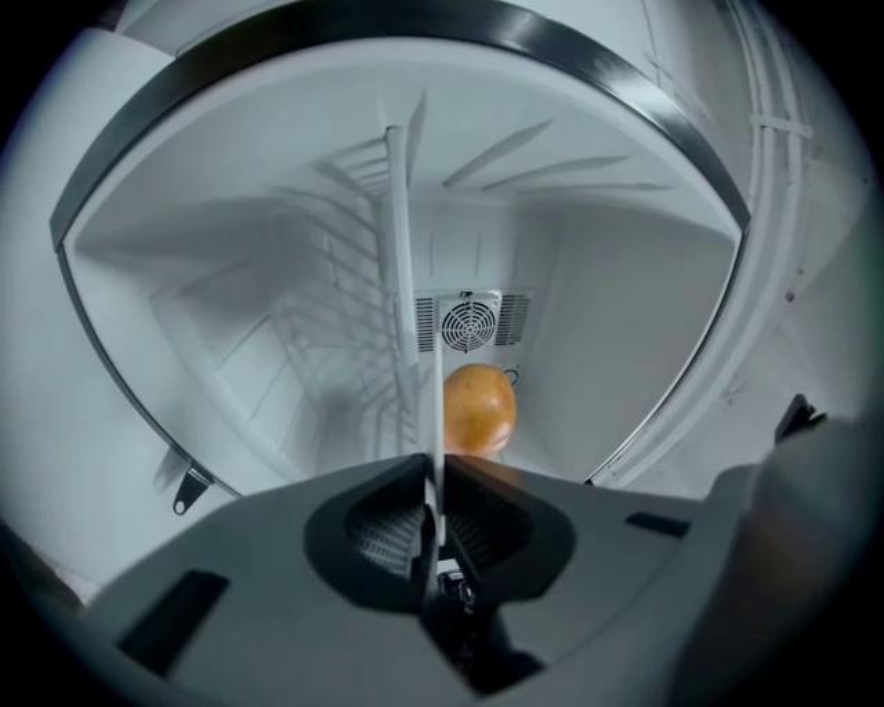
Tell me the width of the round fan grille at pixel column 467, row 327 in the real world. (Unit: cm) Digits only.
8.2

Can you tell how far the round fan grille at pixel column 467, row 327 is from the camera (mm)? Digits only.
303

